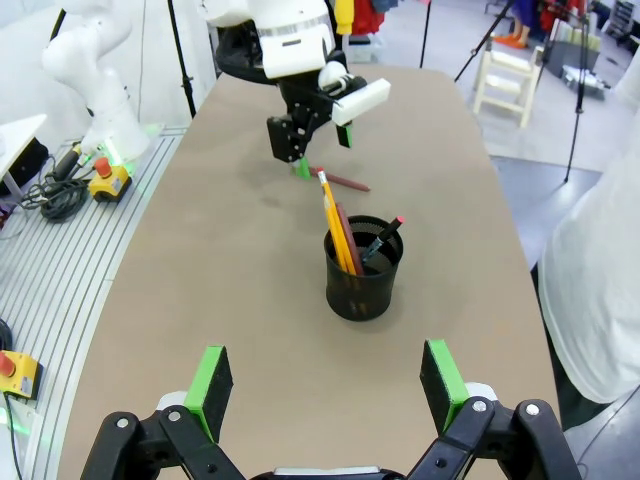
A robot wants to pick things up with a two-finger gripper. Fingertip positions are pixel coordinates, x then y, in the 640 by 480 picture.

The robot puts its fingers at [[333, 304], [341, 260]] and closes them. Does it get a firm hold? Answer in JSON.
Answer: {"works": true}

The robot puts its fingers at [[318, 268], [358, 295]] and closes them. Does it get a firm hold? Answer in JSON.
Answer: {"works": false, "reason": "finger_hits_object"}

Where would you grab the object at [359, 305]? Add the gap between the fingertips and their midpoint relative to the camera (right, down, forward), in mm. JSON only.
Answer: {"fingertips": [[318, 275], [398, 292]], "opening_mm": 89, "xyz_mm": [41, 36, 388]}

